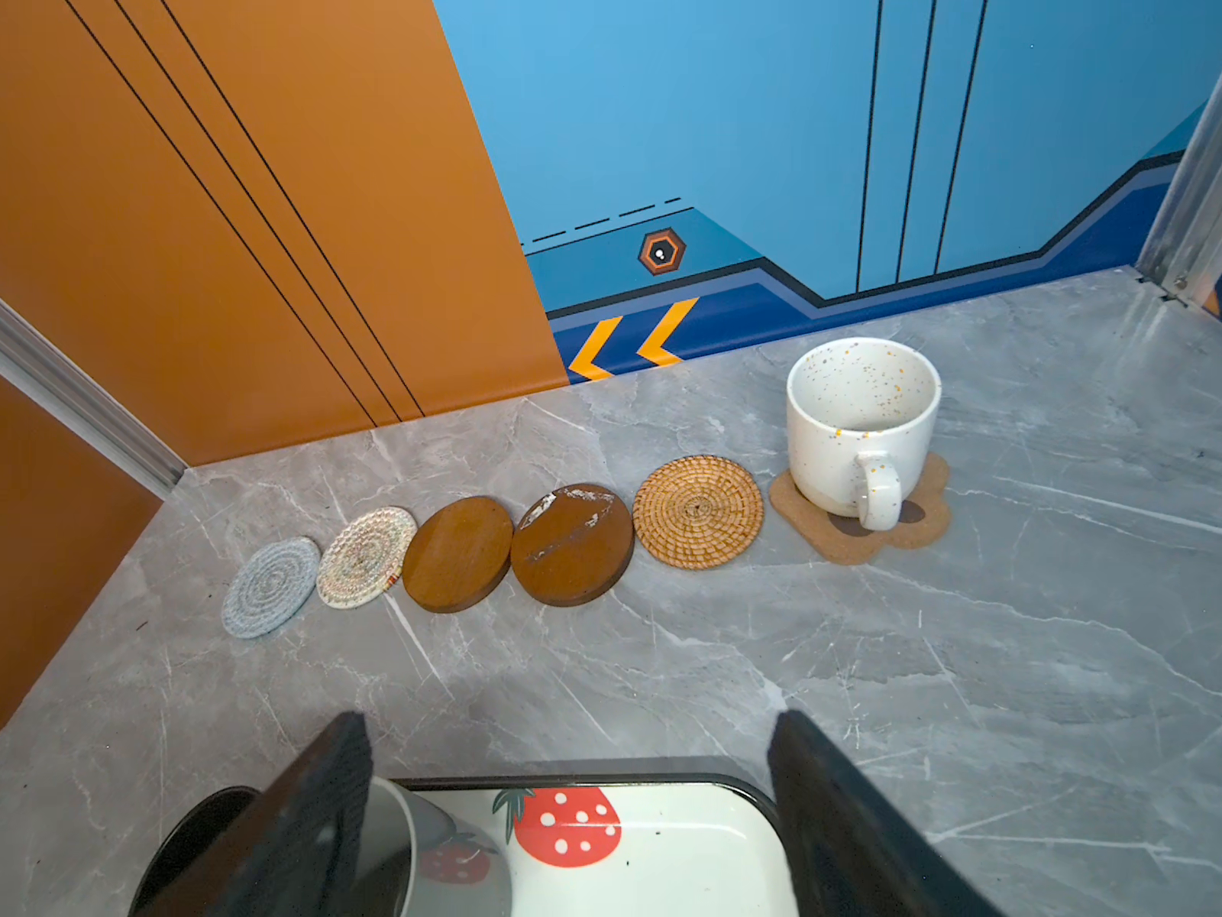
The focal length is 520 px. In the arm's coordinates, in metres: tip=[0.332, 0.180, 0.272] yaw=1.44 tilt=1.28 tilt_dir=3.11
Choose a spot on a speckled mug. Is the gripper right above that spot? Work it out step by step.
Speckled mug: pixel (861, 383)
Spot straight below the gripper: (725, 911)
Offset right in the image: about 0.165 m
Offset up in the image: about 0.268 m
Image right, in the arm's axes = (cos(yaw), sin(yaw)) = (cos(1.44), sin(1.44)) = (0.130, 0.991)
Image up, in the arm's axes = (-sin(yaw), cos(yaw)) = (-0.991, 0.130)
Move = offset right * image right + offset up * image up = 0.165 * (0.130, 0.991) + 0.268 * (-0.991, 0.130) = (-0.244, 0.198) m
Target = tip + move = (0.332, 0.180) + (-0.244, 0.198) = (0.088, 0.378) m
Length of the move = sqrt((-0.244)^2 + 0.198^2) = 0.314 m
Lined up (within 0.02 m)? 0.314 >= 0.02, so no
